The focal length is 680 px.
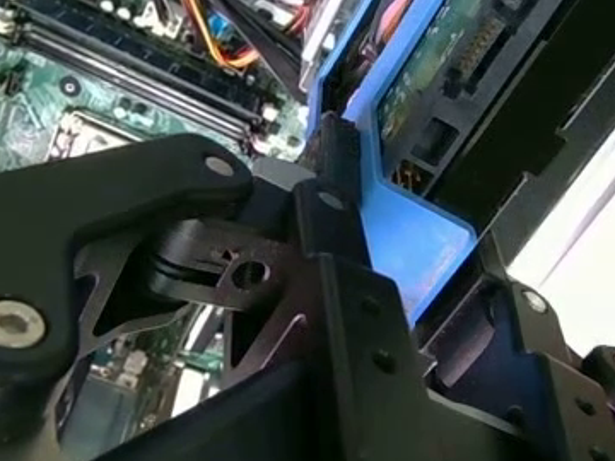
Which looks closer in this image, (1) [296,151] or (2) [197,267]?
(2) [197,267]

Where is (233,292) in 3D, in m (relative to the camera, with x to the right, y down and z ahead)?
(-0.012, 0.010, 0.108)

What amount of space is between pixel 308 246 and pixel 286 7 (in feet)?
0.804

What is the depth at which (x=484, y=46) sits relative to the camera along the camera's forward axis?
125mm

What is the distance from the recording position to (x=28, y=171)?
8.8 centimetres

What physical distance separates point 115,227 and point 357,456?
0.043 meters

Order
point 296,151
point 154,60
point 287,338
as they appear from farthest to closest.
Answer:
point 296,151 > point 154,60 > point 287,338

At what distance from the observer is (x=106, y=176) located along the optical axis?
0.094m

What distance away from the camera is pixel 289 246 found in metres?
0.109

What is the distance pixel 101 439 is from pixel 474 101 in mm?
355

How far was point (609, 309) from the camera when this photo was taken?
0.482 m

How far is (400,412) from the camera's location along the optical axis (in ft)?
0.245

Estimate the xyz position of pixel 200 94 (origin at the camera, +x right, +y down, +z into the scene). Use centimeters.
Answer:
(-5.8, -7.5, 37.6)

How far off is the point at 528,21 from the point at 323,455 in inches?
3.50

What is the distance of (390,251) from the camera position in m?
0.129

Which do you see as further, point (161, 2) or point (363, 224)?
point (161, 2)

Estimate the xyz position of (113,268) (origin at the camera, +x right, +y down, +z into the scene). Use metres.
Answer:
(-0.027, 0.005, 0.095)

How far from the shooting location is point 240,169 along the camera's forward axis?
0.371 feet

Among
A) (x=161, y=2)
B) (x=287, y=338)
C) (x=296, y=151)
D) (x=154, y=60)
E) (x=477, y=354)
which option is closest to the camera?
(x=287, y=338)

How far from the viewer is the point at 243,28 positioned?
1.030ft

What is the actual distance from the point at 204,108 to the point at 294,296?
0.298 metres

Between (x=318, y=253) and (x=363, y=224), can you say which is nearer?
(x=318, y=253)
